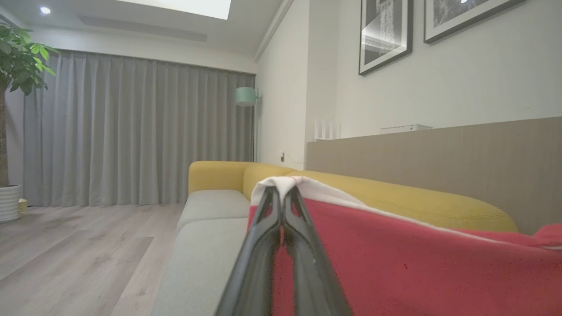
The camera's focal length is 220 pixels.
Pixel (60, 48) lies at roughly 277.3 cm from the camera.
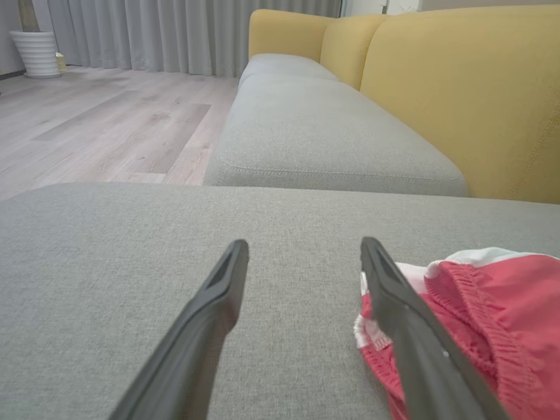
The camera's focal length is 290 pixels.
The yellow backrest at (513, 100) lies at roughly 53.3 cm from the camera.
